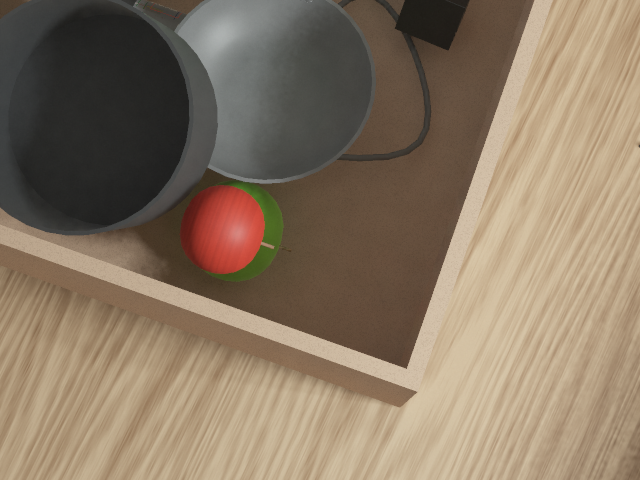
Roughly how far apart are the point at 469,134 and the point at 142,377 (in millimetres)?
331

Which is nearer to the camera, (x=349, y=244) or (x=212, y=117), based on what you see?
(x=212, y=117)

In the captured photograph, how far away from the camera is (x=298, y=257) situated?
1243 millimetres

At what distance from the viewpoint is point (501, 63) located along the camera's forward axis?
1.268 meters

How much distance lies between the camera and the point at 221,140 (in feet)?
3.915

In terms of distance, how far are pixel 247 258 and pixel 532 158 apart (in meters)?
0.279

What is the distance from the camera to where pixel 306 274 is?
1.240m

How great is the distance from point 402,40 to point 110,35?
0.834 feet

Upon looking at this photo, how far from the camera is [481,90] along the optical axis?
126.4 cm

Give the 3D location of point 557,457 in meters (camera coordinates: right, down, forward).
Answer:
(0.189, 0.173, 1.221)

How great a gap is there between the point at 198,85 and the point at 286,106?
13.2cm

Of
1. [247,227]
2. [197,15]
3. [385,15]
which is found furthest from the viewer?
[385,15]

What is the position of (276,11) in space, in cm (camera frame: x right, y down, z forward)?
(-3.4, -18.1, 121.3)

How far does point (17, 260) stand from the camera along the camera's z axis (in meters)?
1.123

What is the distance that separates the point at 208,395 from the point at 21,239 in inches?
10.34

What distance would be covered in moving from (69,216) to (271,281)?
0.176 m

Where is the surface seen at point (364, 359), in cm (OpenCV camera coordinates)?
(2.9, 7.9, 101.3)

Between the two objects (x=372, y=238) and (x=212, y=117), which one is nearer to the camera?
(x=212, y=117)

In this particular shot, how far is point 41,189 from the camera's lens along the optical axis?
45.91 inches

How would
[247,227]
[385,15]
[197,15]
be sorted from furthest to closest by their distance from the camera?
1. [385,15]
2. [197,15]
3. [247,227]

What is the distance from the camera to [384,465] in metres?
1.220

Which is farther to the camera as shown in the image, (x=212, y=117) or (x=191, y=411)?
(x=191, y=411)

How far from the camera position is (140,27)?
3.780 feet
